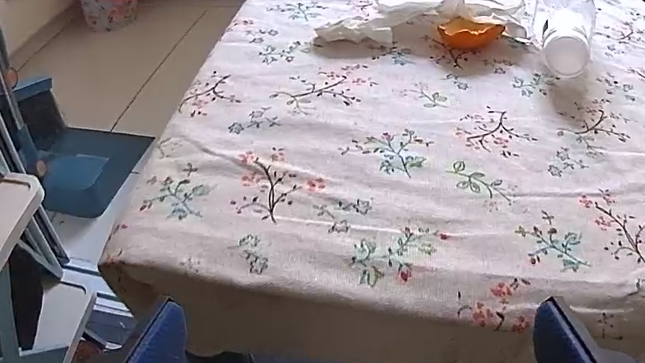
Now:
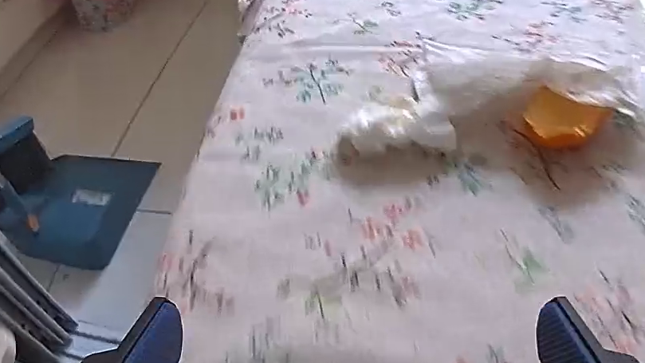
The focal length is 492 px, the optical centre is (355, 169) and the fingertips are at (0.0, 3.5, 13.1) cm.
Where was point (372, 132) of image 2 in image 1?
[337, 27]
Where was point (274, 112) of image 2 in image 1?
[273, 22]
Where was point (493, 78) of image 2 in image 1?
[421, 6]
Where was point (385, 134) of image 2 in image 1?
[345, 29]
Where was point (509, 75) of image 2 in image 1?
[433, 6]
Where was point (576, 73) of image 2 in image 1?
[481, 10]
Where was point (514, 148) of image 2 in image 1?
[433, 48]
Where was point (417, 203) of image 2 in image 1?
[363, 66]
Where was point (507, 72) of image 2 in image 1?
[432, 5]
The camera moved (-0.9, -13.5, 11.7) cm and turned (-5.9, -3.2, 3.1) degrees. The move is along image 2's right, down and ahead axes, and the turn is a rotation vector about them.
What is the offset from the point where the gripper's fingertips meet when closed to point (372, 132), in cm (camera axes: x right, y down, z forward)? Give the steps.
Same point in image 1: (337, 27)
Lens distortion: small
Corrected for the turn = (337, 27) rotated by (5.9, 3.2, -3.1) degrees = (355, -29)
Parallax in y = -29 - 132 = -161 px
Pixels from centre = -29 - 169 = -198 px
Depth = (focal length · move down - pixels from centre · move ahead) / parallax = (492 · (-13.5) - (-198) · 11.7) / (-161) = (-6642 - (-2316.6)) / (-161) = -4325.4 / (-161) = 26.9 cm
Right of the camera = (x - centre x) · depth / focal length = (372 - 355) · 26.9 / 492 = 0.9 cm
Down from the camera = (y - centre y) · depth / focal length = (132 - 169) · 26.9 / 492 = -2.0 cm
Offset = (right, down, depth) - fingertips = (0.9, -2.0, 26.9) - (0.0, 3.5, 13.1) = (0.9, -5.5, 13.8) cm
Between the fingers? no
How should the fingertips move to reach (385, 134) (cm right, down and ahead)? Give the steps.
Same point in image 1: (345, 29)
Lens distortion: small
Corrected for the turn = (345, 29) rotated by (5.9, 3.2, -3.1) degrees = (363, -28)
Parallax in y = -28 - 134 = -162 px
Pixels from centre = -28 - 169 = -197 px
Depth = (focal length · move down - pixels from centre · move ahead) / parallax = (492 · (-13.5) - (-197) · 11.7) / (-162) = (-6642 - (-2304.9)) / (-162) = -4337.1 / (-162) = 26.8 cm
Right of the camera = (x - centre x) · depth / focal length = (385 - 355) · 26.8 / 492 = 1.6 cm
Down from the camera = (y - centre y) · depth / focal length = (134 - 169) · 26.8 / 492 = -1.9 cm
Offset = (right, down, depth) - fingertips = (1.6, -1.9, 26.8) - (0.0, 3.5, 13.1) = (1.6, -5.4, 13.7) cm
Between the fingers? no
